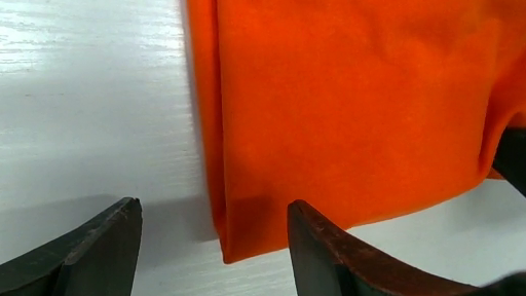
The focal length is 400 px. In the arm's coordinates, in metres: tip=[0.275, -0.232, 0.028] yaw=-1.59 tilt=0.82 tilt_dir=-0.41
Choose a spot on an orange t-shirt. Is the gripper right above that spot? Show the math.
Orange t-shirt: pixel (368, 44)
Going straight down, the gripper lands at: (200, 197)
Offset right in the image: about 0.070 m
Offset up in the image: about 0.062 m
Image right, in the arm's axes = (cos(yaw), sin(yaw)) = (cos(-1.59), sin(-1.59)) = (-0.019, -1.000)
Image up, in the arm's axes = (-sin(yaw), cos(yaw)) = (1.000, -0.019)
Move = offset right * image right + offset up * image up = 0.070 * (-0.019, -1.000) + 0.062 * (1.000, -0.019) = (0.061, -0.071) m
Goal = tip + move = (0.275, -0.232) + (0.061, -0.071) = (0.336, -0.303) m
Distance to move = sqrt(0.061^2 + (-0.071)^2) = 0.094 m
Lined up (within 0.02 m)? 0.094 >= 0.02, so no
